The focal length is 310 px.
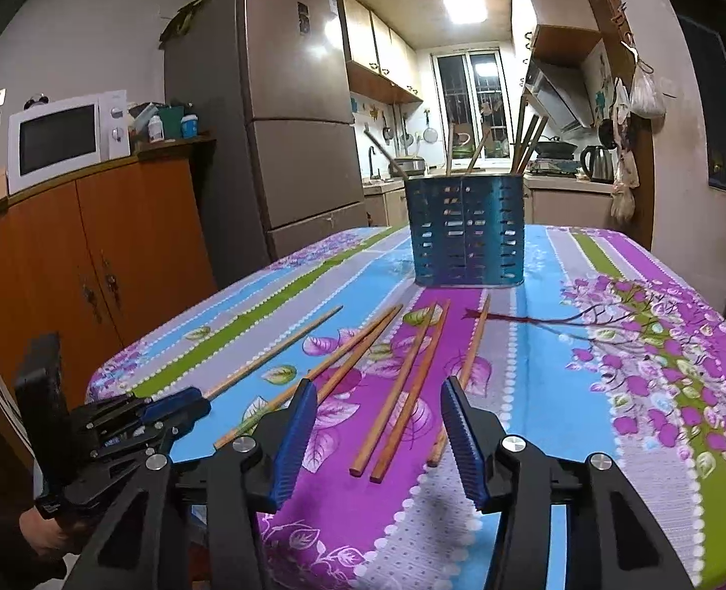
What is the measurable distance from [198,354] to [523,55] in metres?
2.663

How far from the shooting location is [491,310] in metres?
0.310

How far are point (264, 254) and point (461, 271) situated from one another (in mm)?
746

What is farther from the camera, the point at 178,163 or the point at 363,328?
the point at 178,163

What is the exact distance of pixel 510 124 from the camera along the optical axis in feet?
9.130

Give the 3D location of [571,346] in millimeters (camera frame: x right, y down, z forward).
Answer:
(180, 44, 223)

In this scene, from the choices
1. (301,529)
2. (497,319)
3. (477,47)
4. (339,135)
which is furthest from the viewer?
(477,47)

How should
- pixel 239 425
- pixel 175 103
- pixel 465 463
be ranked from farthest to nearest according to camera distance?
1. pixel 175 103
2. pixel 239 425
3. pixel 465 463

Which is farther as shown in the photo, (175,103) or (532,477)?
(175,103)

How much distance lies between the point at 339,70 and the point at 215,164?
0.649m

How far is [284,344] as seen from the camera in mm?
314

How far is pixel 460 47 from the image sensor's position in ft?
8.274

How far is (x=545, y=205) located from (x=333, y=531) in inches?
63.90

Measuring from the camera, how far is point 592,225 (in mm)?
1236

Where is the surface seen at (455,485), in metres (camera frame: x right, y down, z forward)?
(0.048, 0.100, 0.136)

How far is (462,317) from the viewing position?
1.010 ft

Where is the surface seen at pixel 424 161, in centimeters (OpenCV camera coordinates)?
(62.8, -139.8, 299.8)

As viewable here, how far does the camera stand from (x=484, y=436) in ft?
0.267

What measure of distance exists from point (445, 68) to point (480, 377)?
12.351 ft

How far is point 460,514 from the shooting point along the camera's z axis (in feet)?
0.391

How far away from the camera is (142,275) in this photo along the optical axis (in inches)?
29.66

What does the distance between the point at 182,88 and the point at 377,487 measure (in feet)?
4.645

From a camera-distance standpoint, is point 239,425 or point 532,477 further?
point 239,425
